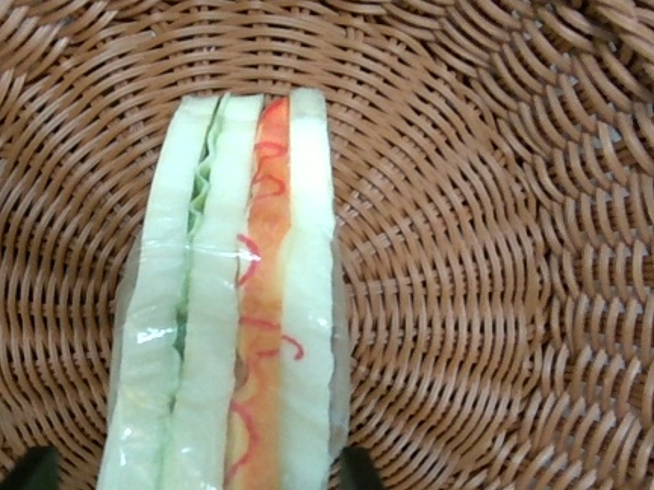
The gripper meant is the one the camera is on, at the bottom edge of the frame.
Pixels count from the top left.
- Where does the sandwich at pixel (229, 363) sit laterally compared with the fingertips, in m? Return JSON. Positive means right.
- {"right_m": 0.008}
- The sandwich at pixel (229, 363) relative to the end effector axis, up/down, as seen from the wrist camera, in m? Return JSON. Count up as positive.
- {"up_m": 0.038}
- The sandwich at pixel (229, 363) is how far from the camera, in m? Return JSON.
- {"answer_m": 0.132}
